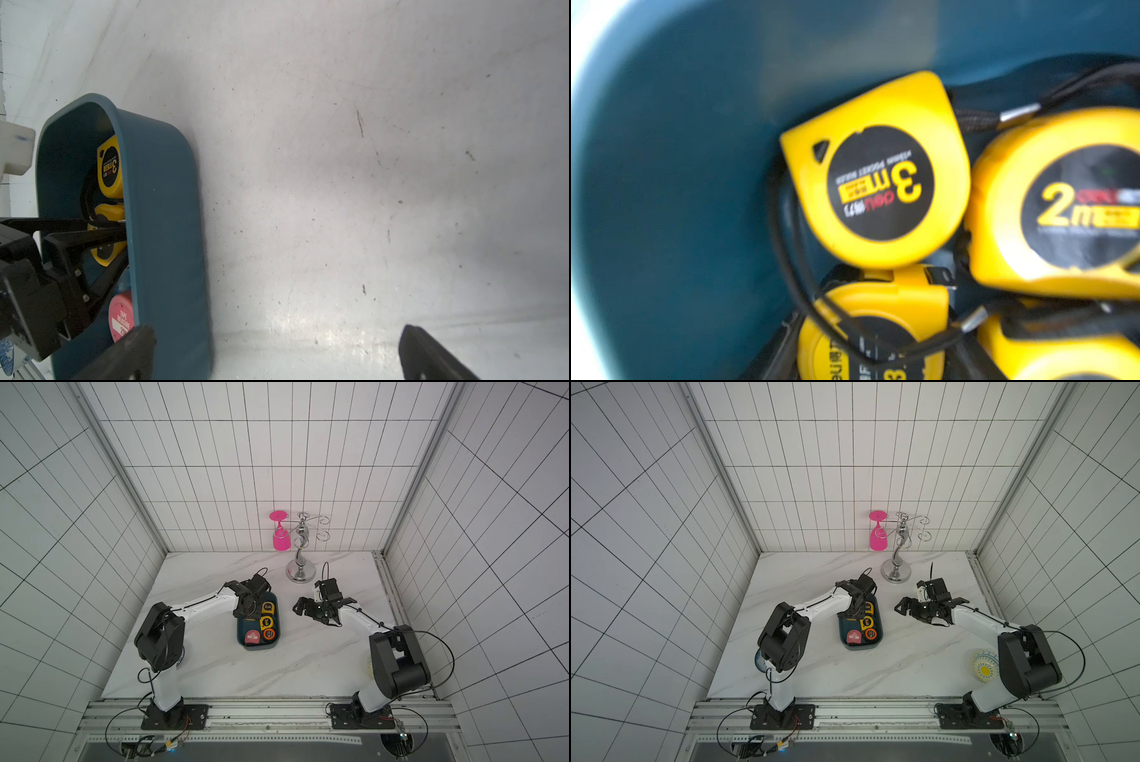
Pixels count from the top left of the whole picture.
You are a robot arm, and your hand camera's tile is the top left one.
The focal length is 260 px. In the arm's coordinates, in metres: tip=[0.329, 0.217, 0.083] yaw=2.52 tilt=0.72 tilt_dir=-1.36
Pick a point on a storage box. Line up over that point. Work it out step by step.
Storage box: at (165, 241)
Going straight down, the gripper lands at: (341, 284)
Offset right in the picture ≈ -0.105 m
Offset up in the picture ≈ 0.020 m
Picture right, in the arm's axes = (cos(yaw), sin(yaw)) = (cos(2.52), sin(2.52)) = (-0.813, 0.582)
Picture up, in the arm's axes = (-sin(yaw), cos(yaw)) = (-0.582, -0.813)
Move = offset right × picture right + offset up × picture up = -0.105 × (-0.813, 0.582) + 0.020 × (-0.582, -0.813) = (0.074, -0.077) m
Target = tip + move = (0.329, 0.217) + (0.074, -0.077) = (0.403, 0.140) m
Distance to move = √(0.074² + (-0.077)²) = 0.107 m
Lined up to begin with (within 0.02 m)? 0.107 ≥ 0.02, so no
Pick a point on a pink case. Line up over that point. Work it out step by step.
Pink case: at (120, 318)
Going straight down, the gripper lands at: (341, 284)
Offset right in the picture ≈ -0.209 m
Offset up in the picture ≈ -0.064 m
Picture right, in the arm's axes = (cos(yaw), sin(yaw)) = (cos(2.52), sin(2.52)) = (-0.813, 0.582)
Picture up, in the arm's axes = (-sin(yaw), cos(yaw)) = (-0.582, -0.813)
Move = offset right × picture right + offset up × picture up = -0.209 × (-0.813, 0.582) + (-0.064) × (-0.582, -0.813) = (0.207, -0.070) m
Target = tip + move = (0.329, 0.217) + (0.207, -0.070) = (0.536, 0.147) m
Distance to move = √(0.207² + (-0.070)²) = 0.219 m
Lined up to begin with (within 0.02 m)? 0.219 ≥ 0.02, so no
